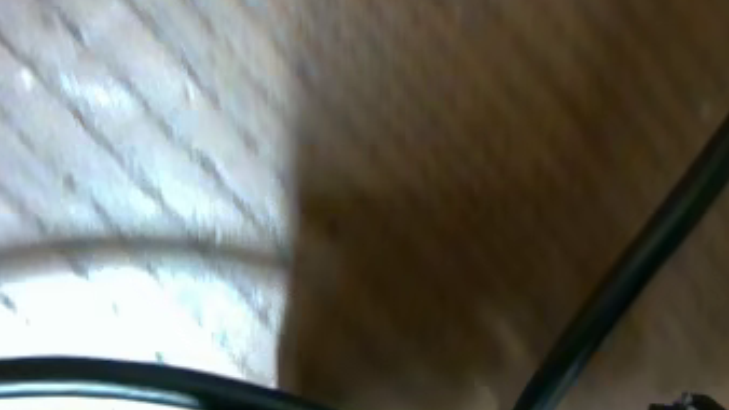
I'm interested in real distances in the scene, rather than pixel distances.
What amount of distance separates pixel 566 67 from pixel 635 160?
16 mm

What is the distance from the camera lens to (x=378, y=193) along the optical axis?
0.310 ft

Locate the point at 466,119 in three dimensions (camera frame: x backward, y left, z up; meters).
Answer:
(-0.091, -0.014, 0.011)

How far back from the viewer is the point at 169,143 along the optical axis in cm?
9.4

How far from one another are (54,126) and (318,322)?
42mm

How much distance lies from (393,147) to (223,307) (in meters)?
0.032

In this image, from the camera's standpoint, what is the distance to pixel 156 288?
100 mm

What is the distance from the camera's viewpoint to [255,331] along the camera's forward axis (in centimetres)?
10.1

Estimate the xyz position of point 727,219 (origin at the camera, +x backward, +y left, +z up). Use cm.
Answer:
(-9.4, -5.2, -0.2)

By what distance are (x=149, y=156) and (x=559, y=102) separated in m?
0.053

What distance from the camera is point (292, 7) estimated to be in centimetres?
8.8

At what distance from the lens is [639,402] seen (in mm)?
103

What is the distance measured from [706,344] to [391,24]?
0.216ft

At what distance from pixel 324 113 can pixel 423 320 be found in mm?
32

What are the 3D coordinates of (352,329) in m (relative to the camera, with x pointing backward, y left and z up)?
(-0.101, 0.001, -0.017)

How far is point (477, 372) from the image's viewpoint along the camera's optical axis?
0.335 ft

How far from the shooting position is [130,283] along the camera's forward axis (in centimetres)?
10.0

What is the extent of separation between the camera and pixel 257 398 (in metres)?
0.098
